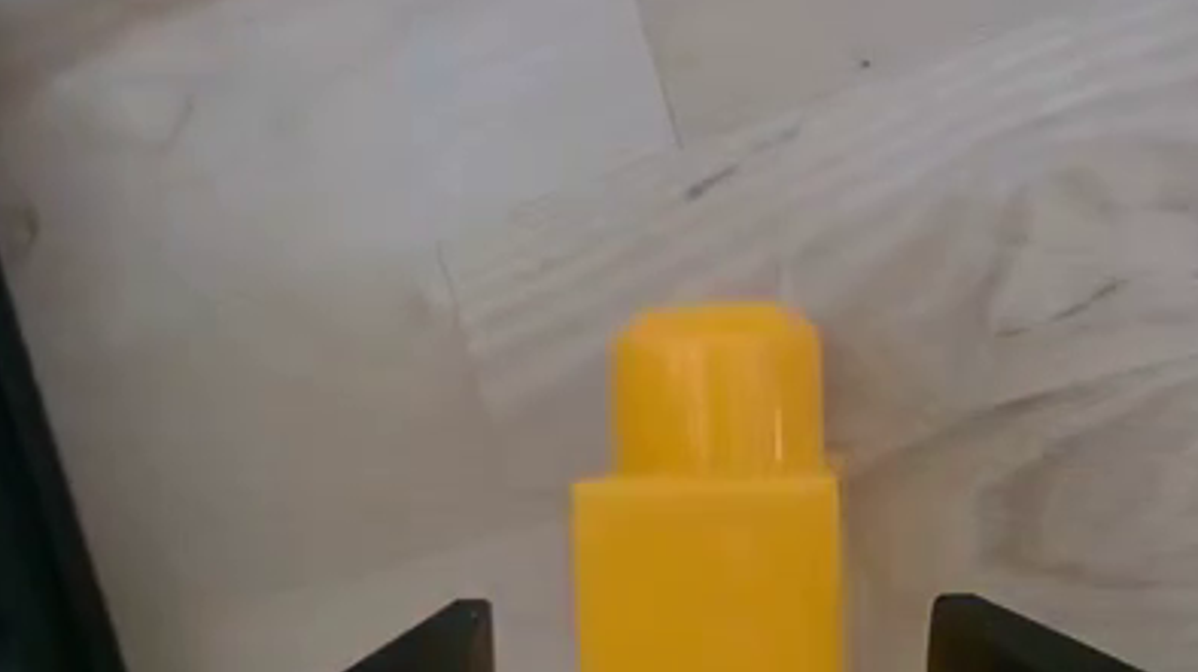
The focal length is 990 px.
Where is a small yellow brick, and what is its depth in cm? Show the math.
Location: (709, 597)
Edge pixels: (572, 559), (839, 550)
Span in pixels = √((839 − 572)² + (559 − 550)²) = 267 px
True span ≈ 3.3 cm
Distance from the camera = focal length × true span ÷ span in pixels = 990 × 3.3 ÷ 267 = 12.2 cm
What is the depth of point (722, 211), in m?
0.14
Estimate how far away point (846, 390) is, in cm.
14.2
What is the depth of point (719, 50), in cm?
14.1
